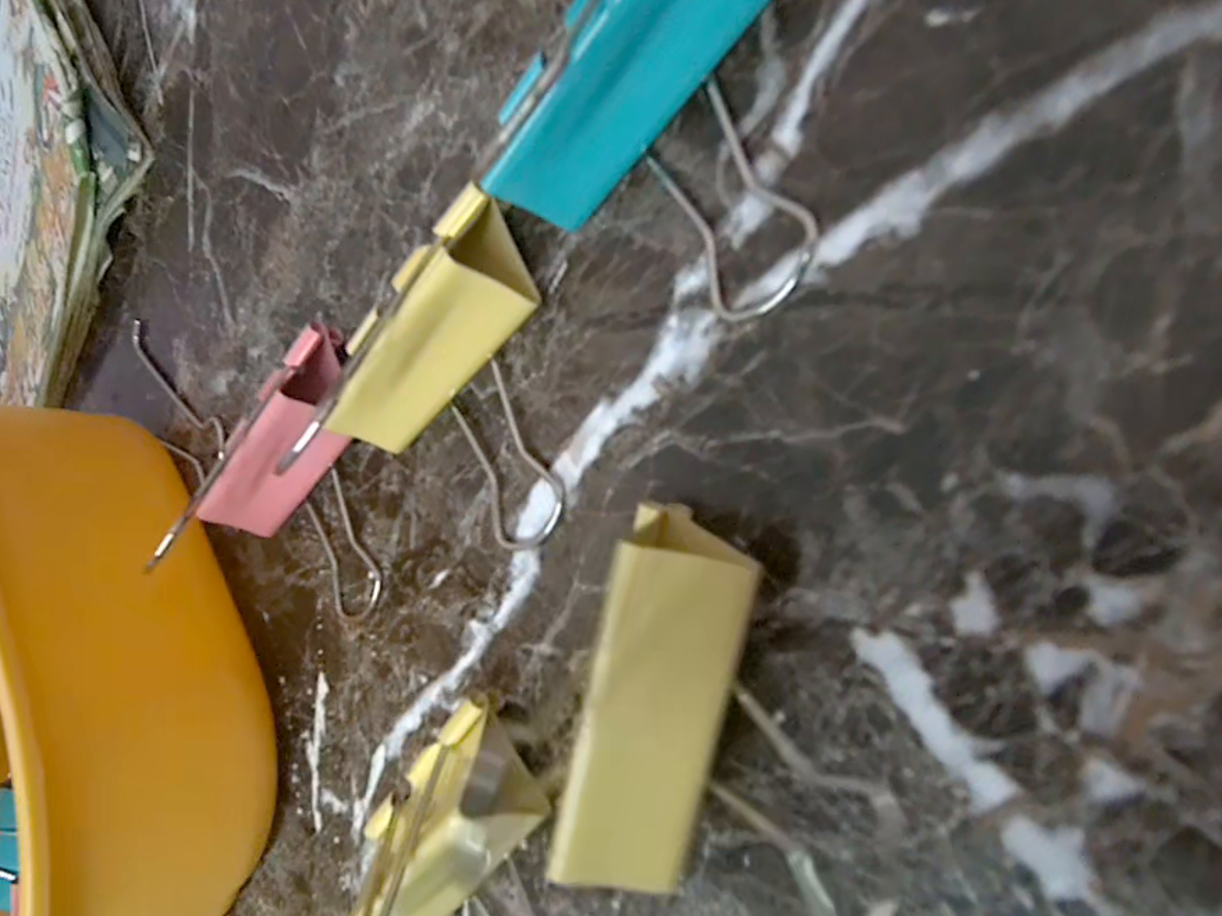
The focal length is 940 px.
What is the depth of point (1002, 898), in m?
0.121
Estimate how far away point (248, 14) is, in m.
0.248
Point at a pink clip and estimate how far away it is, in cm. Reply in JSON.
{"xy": [255, 492], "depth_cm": 22.5}
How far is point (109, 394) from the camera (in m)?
0.324
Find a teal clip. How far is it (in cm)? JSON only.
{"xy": [664, 11], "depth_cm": 13.4}
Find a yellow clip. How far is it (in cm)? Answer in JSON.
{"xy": [682, 590], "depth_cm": 13.6}
